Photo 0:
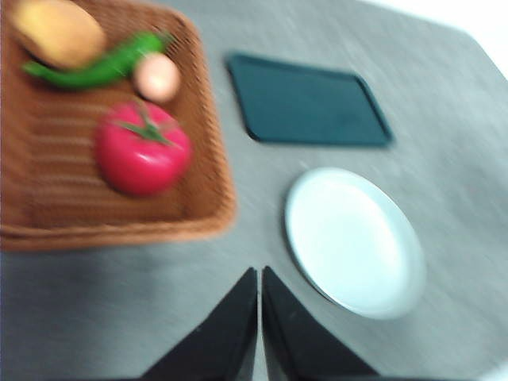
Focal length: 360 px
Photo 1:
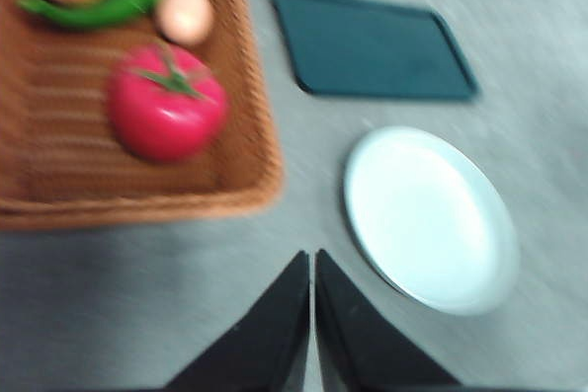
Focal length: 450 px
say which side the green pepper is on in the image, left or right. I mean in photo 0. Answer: left
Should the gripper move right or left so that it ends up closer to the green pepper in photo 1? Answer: left
